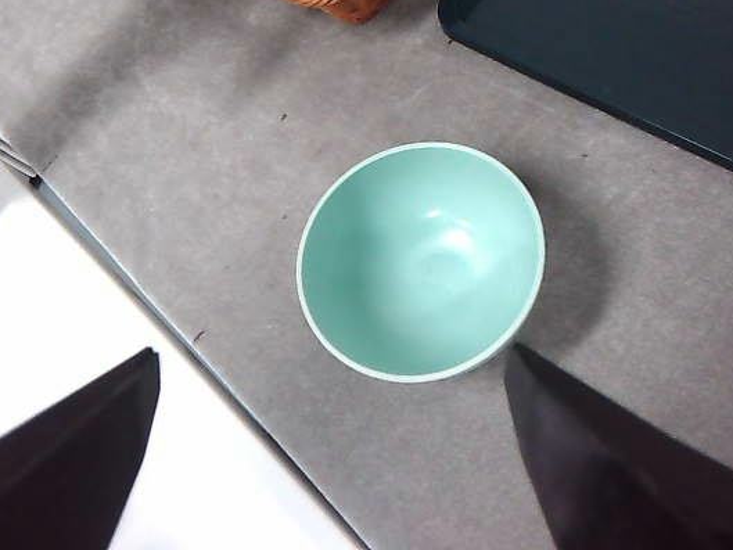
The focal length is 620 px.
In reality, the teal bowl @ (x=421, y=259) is 4.7 in wide.
